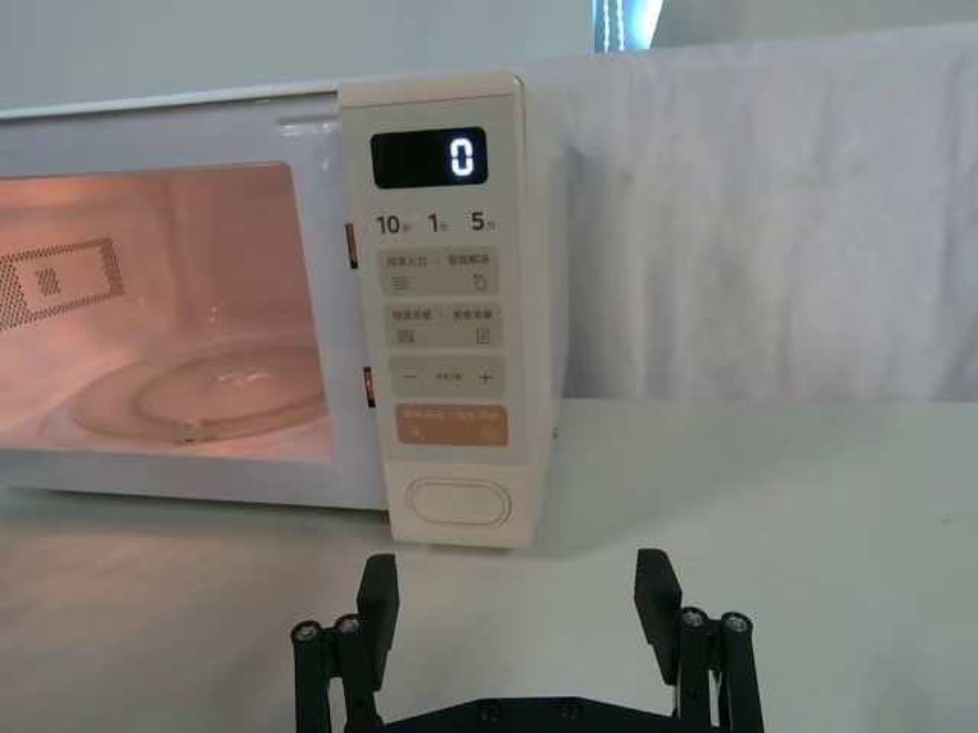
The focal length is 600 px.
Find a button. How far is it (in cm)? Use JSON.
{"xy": [456, 501], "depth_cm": 32.4}
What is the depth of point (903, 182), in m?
0.525
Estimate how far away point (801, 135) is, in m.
0.524
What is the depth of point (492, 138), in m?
0.258
